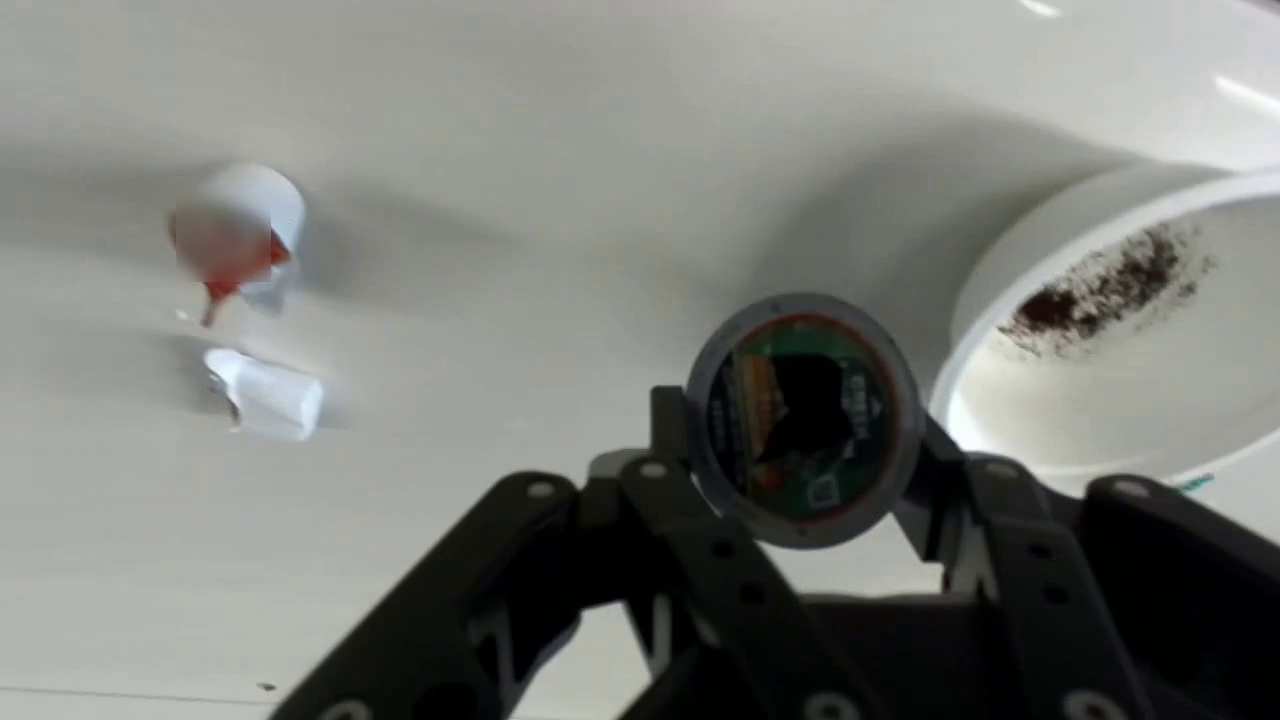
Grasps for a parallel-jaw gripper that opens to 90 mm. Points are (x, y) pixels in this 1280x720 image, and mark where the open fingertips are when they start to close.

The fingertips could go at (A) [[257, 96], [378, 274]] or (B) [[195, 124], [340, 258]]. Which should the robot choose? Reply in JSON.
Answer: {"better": "B", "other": "slips"}

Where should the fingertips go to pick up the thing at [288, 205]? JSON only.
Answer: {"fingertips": [[185, 115], [312, 289]]}

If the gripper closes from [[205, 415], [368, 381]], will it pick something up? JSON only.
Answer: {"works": true}

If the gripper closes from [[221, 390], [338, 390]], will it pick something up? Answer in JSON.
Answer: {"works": true}

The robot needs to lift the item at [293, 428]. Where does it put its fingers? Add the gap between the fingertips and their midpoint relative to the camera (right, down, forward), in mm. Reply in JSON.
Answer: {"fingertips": [[156, 312], [343, 440]], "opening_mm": 89, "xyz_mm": [-155, 8, 295]}

